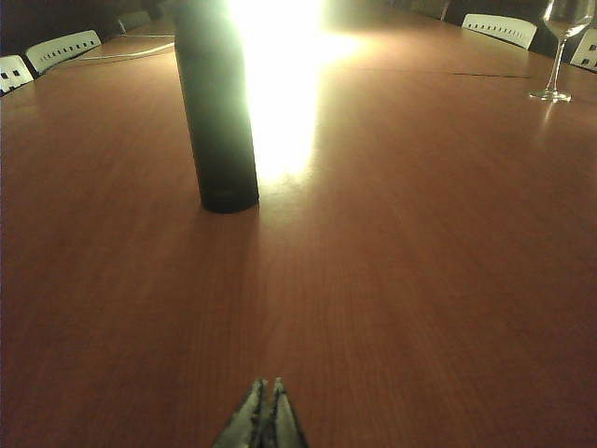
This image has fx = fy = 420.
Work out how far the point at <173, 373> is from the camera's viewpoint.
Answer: 10.9 inches.
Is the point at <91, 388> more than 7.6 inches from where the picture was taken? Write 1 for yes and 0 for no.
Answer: 1
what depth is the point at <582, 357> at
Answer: 10.6 inches.
